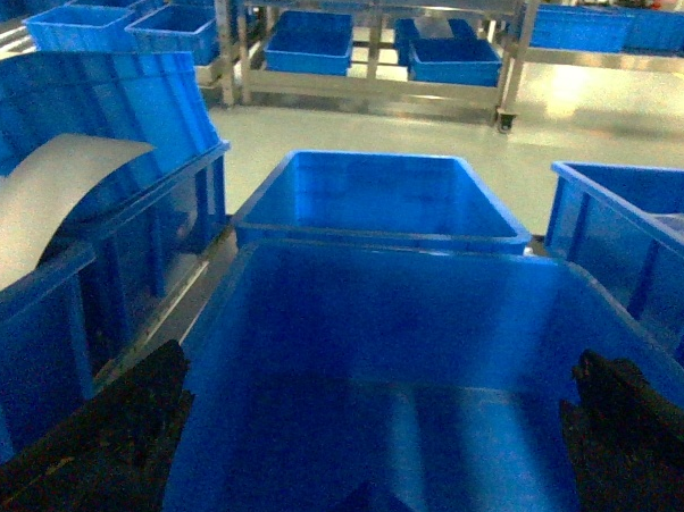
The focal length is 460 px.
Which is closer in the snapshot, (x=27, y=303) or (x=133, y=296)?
(x=27, y=303)

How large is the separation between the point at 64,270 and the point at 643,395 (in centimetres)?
41.2

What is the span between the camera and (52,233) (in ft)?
1.22

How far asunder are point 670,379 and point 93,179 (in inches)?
18.32

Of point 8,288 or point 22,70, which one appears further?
point 22,70

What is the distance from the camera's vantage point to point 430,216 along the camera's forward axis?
879 mm

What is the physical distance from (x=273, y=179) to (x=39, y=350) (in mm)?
389

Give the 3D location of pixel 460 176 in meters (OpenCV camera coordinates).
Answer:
(0.205, -0.137, 0.784)

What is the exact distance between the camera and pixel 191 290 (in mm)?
672

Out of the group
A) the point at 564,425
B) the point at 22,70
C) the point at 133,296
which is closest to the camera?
the point at 564,425

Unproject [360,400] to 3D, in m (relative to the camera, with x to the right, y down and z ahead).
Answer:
(0.020, 0.152, 0.478)

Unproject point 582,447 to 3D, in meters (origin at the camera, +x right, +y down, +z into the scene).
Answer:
(0.049, 0.039, 0.091)

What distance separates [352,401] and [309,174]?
1.682 feet

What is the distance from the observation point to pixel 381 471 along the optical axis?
406mm

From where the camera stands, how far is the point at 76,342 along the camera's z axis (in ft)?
1.38

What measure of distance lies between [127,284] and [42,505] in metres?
0.52

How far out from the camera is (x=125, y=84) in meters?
0.57

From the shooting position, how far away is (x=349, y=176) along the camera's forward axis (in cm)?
87.4

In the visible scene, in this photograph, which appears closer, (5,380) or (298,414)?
(5,380)

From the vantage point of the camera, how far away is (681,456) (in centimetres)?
6.8

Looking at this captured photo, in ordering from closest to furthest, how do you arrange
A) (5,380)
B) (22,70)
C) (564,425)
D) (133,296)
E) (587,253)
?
(564,425) < (5,380) < (22,70) < (133,296) < (587,253)

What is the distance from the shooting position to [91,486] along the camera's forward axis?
0.218 ft

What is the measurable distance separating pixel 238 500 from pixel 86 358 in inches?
7.76
